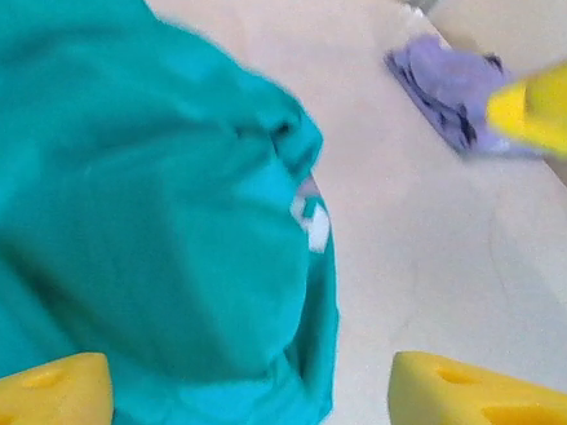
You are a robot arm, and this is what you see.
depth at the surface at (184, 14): 41.9 cm.
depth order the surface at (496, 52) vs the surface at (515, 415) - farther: The surface at (496, 52).
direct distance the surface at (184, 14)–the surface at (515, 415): 41.3 cm.
